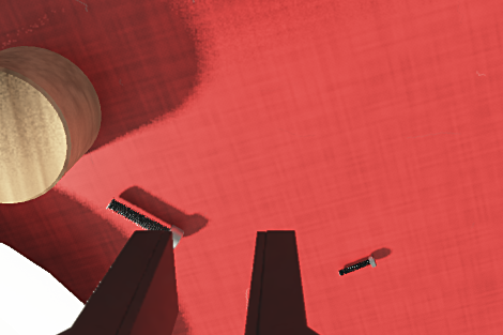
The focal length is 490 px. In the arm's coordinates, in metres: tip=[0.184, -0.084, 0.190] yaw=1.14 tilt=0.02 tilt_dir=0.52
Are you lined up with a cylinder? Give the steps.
Cylinder: pixel (42, 120)
Going straight down, the gripper lands at: (245, 132)
Offset right in the picture ~ -0.066 m
Offset up in the picture ~ 0.017 m
Picture right, in the arm's axes = (cos(yaw), sin(yaw)) = (cos(1.14), sin(1.14)) = (0.418, 0.909)
Picture up, in the arm's axes = (-sin(yaw), cos(yaw)) = (-0.909, 0.418)
Move = offset right * picture right + offset up * picture up = -0.066 * (0.418, 0.909) + 0.017 * (-0.909, 0.418) = (-0.043, -0.053) m
Target = tip + move = (0.184, -0.084) + (-0.043, -0.053) = (0.141, -0.137) m
Length of the move = sqrt((-0.043)**2 + (-0.053)**2) = 0.068 m
Lined up (within 0.02 m)? 0.068 >= 0.02, so no
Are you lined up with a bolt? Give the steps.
Bolt: pixel (145, 221)
Going straight down, the gripper lands at: (245, 132)
Offset right in the picture ~ -0.043 m
Offset up in the picture ~ -0.038 m
Picture right, in the arm's axes = (cos(yaw), sin(yaw)) = (cos(1.14), sin(1.14)) = (0.418, 0.909)
Picture up, in the arm's axes = (-sin(yaw), cos(yaw)) = (-0.909, 0.418)
Move = offset right * picture right + offset up * picture up = -0.043 * (0.418, 0.909) + (-0.038) * (-0.909, 0.418) = (0.017, -0.055) m
Target = tip + move = (0.184, -0.084) + (0.017, -0.055) = (0.201, -0.139) m
Length of the move = sqrt(0.017**2 + (-0.055)**2) = 0.058 m
Lined up (within 0.02 m)? 0.058 >= 0.02, so no
